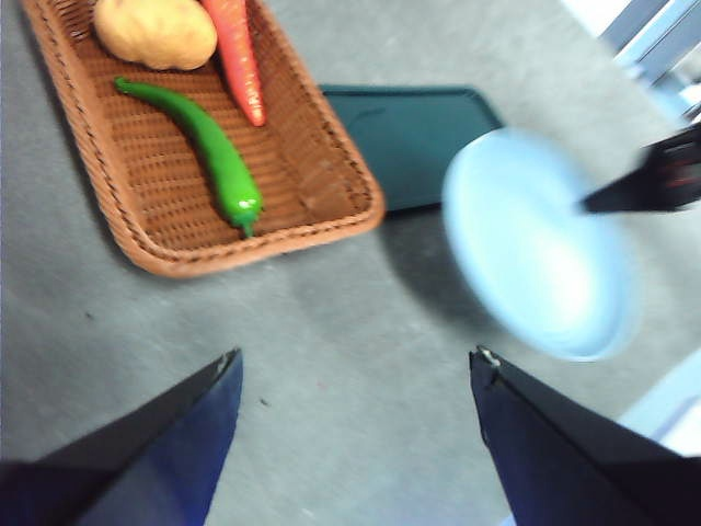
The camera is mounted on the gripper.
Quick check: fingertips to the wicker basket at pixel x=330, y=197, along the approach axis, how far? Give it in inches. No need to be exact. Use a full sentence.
The approach-axis offset between the TCP and the wicker basket at pixel x=330, y=197 is 11in.

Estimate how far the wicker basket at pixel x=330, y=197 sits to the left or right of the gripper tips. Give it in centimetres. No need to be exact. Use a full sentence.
Taken left-right from the claw, the wicker basket at pixel x=330, y=197 is located 2cm left.

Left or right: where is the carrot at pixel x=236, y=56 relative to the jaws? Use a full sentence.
To bring the tool in line with the carrot at pixel x=236, y=56, nudge it left.

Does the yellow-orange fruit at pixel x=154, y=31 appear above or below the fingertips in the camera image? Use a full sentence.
In the camera image, the yellow-orange fruit at pixel x=154, y=31 is above the fingertips.

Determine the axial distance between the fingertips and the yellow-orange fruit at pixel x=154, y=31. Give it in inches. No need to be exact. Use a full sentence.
Looking down the gripper's axis, the fingertips are behind the yellow-orange fruit at pixel x=154, y=31 by 12in.

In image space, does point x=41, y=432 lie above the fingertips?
No.

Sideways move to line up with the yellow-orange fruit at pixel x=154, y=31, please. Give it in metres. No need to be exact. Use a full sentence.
The side offset from the fingertips to the yellow-orange fruit at pixel x=154, y=31 works out to 0.16m left.

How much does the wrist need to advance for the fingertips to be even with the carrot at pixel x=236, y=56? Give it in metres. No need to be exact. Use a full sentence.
Measured along the approach axis, the fingertips are short of the carrot at pixel x=236, y=56 by 0.35m.

